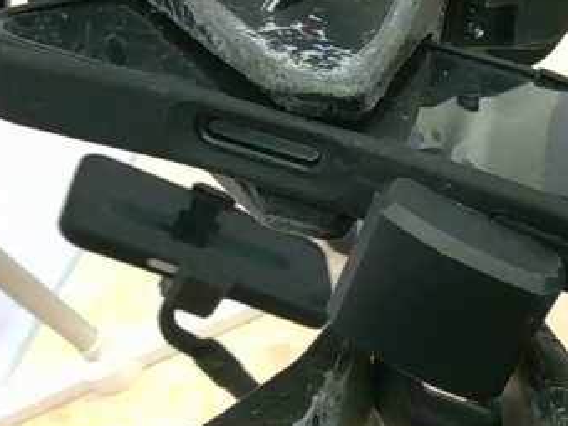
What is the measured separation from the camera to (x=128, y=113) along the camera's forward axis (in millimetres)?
111

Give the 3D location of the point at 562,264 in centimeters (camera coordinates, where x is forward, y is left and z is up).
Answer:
(8.7, -3.5, -0.6)

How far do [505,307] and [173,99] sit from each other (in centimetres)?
5.5

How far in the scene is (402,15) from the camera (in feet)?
0.416

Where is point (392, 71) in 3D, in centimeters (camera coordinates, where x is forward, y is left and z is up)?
(11.9, -1.8, 2.3)

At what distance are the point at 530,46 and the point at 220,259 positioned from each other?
0.199 meters

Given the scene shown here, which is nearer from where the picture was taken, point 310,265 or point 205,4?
point 205,4

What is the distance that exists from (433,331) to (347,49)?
5.0 cm

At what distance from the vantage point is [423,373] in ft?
0.308

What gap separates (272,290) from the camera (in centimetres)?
39.7

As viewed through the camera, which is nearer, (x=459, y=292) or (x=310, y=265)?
(x=459, y=292)

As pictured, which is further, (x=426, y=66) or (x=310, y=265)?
(x=310, y=265)

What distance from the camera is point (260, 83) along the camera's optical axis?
0.352 ft

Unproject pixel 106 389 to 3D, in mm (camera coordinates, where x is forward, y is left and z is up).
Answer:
(676, 151, -156)

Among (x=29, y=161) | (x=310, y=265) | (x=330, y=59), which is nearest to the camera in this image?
(x=330, y=59)

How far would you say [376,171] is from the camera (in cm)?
9.9

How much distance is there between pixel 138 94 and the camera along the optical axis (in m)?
0.109

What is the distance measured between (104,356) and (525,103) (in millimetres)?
604

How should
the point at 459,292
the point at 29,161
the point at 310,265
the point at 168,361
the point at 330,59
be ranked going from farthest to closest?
the point at 29,161, the point at 168,361, the point at 310,265, the point at 330,59, the point at 459,292

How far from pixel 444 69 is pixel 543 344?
0.173 ft

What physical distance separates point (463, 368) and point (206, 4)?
7.3cm

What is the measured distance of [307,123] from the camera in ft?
0.335

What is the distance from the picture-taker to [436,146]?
4.00 inches
